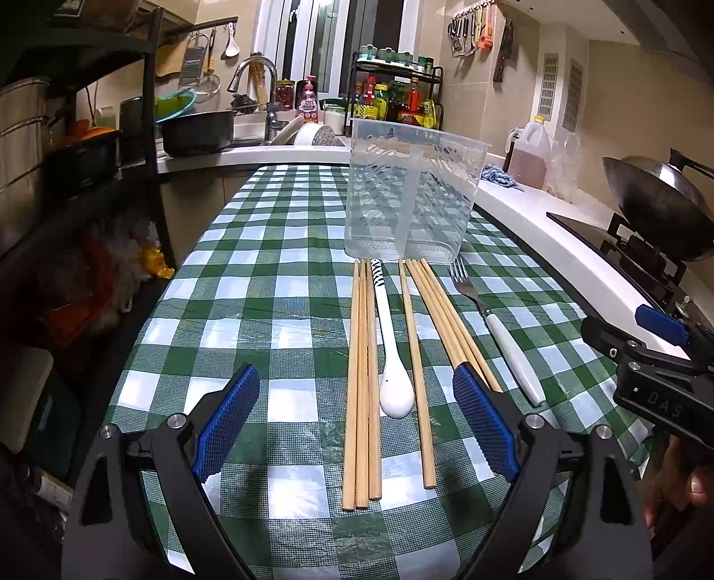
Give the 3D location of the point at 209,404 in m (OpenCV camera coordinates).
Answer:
(-0.049, 0.038, 0.075)

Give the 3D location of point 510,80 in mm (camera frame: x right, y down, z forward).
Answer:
(539, -737, 640)

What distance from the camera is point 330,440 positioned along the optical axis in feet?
0.46

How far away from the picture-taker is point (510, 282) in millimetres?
304

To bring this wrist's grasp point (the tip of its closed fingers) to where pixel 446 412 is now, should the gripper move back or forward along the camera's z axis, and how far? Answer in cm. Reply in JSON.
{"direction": "forward", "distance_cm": 2.8}

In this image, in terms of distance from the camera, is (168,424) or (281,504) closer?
(168,424)

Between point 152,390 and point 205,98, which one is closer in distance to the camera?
point 152,390

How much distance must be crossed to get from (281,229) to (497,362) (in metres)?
0.30

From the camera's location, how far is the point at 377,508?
108mm

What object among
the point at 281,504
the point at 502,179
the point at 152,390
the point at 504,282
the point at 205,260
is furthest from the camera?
the point at 502,179

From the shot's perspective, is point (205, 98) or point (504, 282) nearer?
point (504, 282)

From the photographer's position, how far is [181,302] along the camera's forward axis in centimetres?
21.5

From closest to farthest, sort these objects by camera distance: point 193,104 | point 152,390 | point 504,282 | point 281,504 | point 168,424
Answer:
point 168,424 < point 281,504 < point 152,390 < point 504,282 < point 193,104

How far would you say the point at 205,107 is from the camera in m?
0.91

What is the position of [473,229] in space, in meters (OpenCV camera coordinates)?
(0.198, -0.104, 0.433)

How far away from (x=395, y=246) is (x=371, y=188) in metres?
0.07

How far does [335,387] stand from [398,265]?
167 mm

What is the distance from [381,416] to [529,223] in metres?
0.38

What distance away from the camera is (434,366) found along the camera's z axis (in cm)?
19.1

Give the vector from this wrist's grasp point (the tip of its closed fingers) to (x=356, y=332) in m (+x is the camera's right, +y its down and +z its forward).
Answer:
(0.000, -0.002, 0.080)

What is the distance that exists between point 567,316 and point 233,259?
1.296ft

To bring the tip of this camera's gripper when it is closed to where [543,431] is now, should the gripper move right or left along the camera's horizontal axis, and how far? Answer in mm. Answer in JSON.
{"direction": "right", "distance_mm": 55}

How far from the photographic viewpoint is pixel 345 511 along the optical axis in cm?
10.6

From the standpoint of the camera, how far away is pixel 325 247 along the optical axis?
1.049 feet

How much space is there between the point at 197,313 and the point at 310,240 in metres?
0.17

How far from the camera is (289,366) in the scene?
18.0cm

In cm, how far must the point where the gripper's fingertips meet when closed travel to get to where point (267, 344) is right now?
9.1
